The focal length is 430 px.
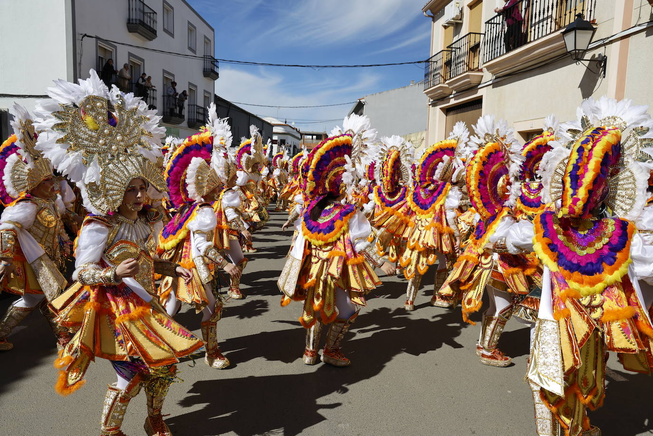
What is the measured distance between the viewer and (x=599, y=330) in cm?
254

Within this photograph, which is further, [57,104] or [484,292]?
[484,292]

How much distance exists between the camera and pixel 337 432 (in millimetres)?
3236

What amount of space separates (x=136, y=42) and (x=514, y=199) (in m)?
19.1

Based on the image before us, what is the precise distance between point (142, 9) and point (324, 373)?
1968 centimetres

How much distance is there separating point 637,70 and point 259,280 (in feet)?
25.2

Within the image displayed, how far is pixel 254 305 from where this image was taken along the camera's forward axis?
20.4ft

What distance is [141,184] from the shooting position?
2.71m

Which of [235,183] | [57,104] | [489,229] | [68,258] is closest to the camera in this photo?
[57,104]

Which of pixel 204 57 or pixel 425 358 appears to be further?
pixel 204 57

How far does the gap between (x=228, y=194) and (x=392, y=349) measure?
8.69 feet

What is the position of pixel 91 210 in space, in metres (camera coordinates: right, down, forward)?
(-1.36, -0.04, 2.52)

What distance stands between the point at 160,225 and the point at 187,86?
23121 millimetres

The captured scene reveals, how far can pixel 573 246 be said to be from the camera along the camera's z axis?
261 cm

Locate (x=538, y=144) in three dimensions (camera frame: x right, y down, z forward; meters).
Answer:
(2.11, -0.73, 4.32)

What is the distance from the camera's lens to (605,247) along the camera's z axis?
254 cm

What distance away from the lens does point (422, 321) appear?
5738 mm

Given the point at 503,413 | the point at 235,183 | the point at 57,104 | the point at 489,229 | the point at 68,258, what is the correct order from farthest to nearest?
1. the point at 235,183
2. the point at 68,258
3. the point at 489,229
4. the point at 503,413
5. the point at 57,104

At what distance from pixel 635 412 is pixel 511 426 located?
1106 millimetres

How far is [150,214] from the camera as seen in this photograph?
3070mm

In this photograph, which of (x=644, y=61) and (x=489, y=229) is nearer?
(x=489, y=229)

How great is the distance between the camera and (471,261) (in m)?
4.46

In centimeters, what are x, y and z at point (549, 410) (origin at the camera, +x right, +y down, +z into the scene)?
(136, 117, 264)
